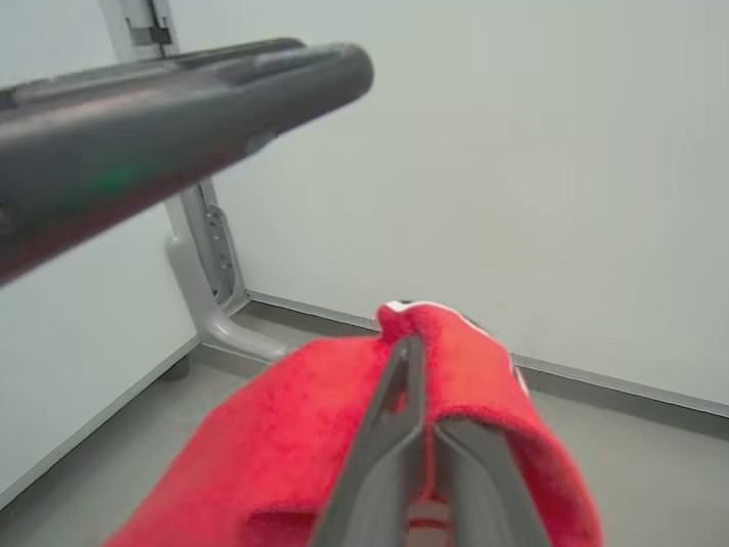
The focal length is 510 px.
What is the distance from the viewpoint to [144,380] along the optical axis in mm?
724

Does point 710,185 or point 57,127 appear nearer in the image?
point 57,127

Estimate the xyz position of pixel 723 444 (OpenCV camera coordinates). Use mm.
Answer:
(496, 235, 628)

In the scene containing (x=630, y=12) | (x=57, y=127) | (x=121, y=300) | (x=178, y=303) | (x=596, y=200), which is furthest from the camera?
(x=178, y=303)

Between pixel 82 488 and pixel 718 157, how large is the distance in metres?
0.857

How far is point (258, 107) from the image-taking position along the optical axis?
0.104m

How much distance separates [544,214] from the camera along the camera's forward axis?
58.8 cm

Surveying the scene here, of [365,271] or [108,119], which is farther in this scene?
[365,271]

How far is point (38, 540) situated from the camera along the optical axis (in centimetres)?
61.2

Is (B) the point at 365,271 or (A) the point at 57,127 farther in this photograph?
(B) the point at 365,271

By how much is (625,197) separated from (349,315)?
45.3cm

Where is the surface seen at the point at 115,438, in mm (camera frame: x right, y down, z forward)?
(-363, 242, 744)

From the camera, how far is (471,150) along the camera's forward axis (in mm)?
592

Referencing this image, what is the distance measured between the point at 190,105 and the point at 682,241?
576 millimetres

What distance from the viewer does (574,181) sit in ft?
1.813

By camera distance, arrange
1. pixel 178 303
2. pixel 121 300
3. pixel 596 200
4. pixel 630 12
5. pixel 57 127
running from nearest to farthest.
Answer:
pixel 57 127 → pixel 630 12 → pixel 596 200 → pixel 121 300 → pixel 178 303

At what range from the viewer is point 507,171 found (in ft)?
1.912

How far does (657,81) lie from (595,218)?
0.505ft

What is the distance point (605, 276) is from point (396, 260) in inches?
11.17

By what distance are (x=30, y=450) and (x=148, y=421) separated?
0.608 ft

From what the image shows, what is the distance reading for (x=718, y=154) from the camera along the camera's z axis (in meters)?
0.473

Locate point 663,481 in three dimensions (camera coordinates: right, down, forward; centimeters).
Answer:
(38.4, 26.6, 59.0)

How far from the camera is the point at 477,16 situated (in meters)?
0.519
